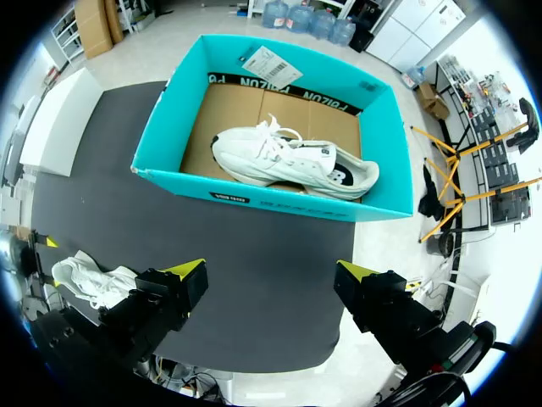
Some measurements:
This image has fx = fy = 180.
- proximity winner pixel (x=173, y=317) vs pixel (x=305, y=270): pixel (x=173, y=317)
- more distant of pixel (x=257, y=203) / pixel (x=364, y=242): pixel (x=364, y=242)
- range to pixel (x=287, y=244) (m): 0.337
- camera depth of pixel (x=329, y=211) (m): 0.260
- depth of pixel (x=381, y=103) (m): 0.302
- pixel (x=305, y=270) to pixel (x=173, y=317) straight line (m): 0.310
- distance pixel (x=329, y=211) to pixel (x=257, y=203) (m): 0.112
- Distance (pixel (x=287, y=244), pixel (x=381, y=103)) (m): 0.368
